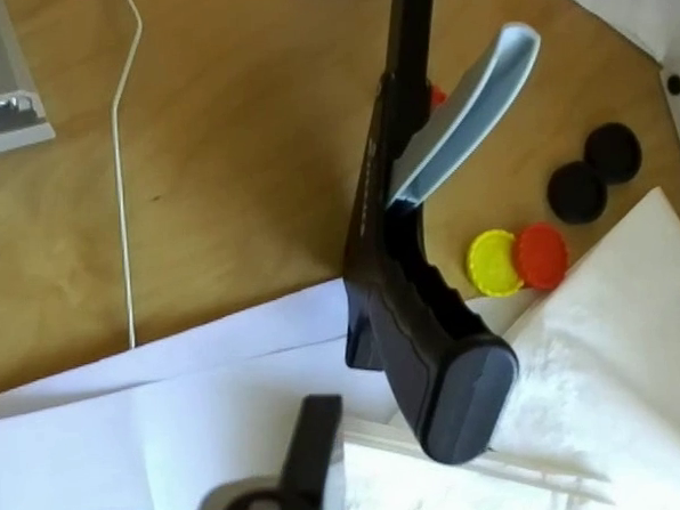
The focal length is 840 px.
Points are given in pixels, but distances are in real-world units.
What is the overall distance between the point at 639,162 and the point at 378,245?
19.3 cm

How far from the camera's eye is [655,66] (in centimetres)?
43.7

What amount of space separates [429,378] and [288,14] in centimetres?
20.7

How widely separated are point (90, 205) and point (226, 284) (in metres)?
0.06

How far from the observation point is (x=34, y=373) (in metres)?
0.32

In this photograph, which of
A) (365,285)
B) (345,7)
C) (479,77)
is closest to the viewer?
(479,77)

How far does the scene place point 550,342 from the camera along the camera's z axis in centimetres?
38.5

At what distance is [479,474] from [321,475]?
0.24 metres

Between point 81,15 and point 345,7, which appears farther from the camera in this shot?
point 345,7

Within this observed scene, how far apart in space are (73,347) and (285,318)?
0.08 metres

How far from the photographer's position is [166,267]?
1.129 feet

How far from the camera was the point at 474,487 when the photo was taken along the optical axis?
35.3 centimetres

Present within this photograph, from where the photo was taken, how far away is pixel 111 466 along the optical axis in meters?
0.32

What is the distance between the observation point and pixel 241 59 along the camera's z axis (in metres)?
0.36

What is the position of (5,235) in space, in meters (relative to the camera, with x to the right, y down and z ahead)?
(-0.124, -0.007, 0.327)

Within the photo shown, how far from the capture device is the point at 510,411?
0.37 metres

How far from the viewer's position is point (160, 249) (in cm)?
34.4

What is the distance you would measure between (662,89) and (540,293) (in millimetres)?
135

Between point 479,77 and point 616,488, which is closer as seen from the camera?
point 479,77

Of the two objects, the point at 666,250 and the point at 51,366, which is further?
the point at 666,250

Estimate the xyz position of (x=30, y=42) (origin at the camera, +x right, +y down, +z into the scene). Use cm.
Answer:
(-11.7, -8.0, 33.8)

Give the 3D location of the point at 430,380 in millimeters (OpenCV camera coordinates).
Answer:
(25, 34, 225)

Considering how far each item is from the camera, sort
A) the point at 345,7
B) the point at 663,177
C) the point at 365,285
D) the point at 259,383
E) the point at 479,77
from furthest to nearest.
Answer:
the point at 663,177, the point at 345,7, the point at 259,383, the point at 365,285, the point at 479,77
